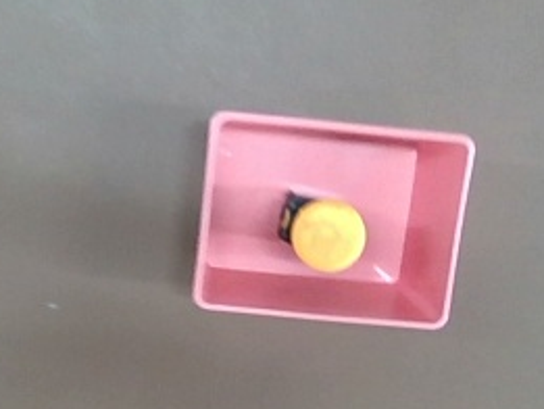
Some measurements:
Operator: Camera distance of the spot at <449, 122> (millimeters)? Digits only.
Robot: 526
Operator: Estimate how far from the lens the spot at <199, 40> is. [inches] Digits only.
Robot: 19.5
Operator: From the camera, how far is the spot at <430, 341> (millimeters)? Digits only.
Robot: 545
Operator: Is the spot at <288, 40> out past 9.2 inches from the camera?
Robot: Yes
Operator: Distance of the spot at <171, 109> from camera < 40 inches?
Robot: Yes
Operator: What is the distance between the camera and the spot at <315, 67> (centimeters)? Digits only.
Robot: 50.9
